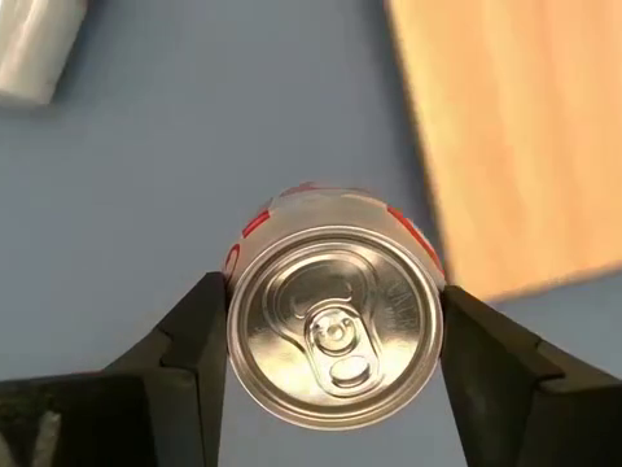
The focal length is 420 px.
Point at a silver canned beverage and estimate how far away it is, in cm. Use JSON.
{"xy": [334, 273], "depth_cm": 9.8}
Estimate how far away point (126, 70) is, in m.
0.274
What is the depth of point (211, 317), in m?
0.083
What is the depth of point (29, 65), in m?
0.218
